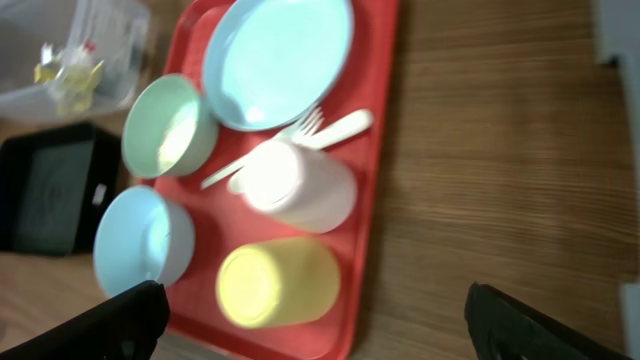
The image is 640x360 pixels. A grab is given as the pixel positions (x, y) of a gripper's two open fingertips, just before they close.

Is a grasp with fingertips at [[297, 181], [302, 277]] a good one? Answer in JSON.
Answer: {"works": false, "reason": "finger_hits_object"}

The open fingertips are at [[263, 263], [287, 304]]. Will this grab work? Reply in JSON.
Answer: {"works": false, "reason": "too_narrow"}

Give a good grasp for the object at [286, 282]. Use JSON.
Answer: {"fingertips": [[272, 228], [283, 340]]}

